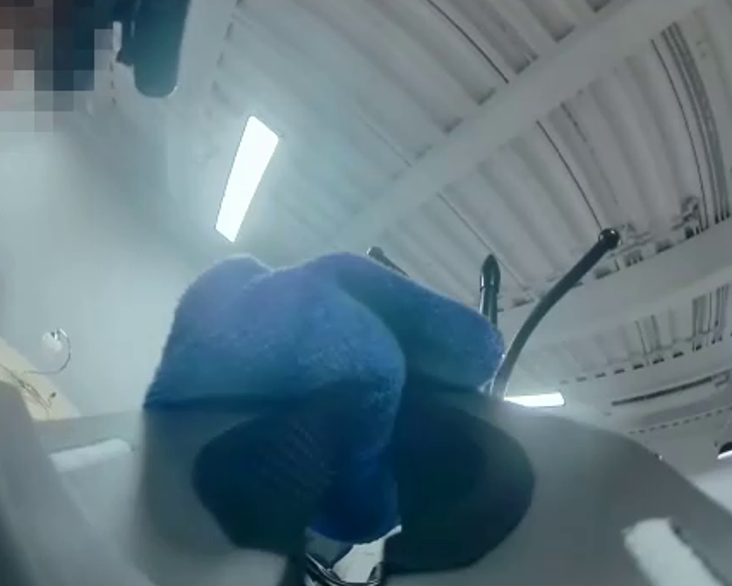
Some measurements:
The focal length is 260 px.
1. What's the depth to the spot at pixel [552, 295]? Use centimeters. No need to be exact.
23 cm
2. Which one's further back, the spot at pixel [204, 112] or the spot at pixel [246, 76]?
The spot at pixel [204, 112]
3. Tell me how far it is between the spot at pixel [491, 45] and the spot at pixel [204, 112]. Use centimeters. No need to be exact.
222 cm
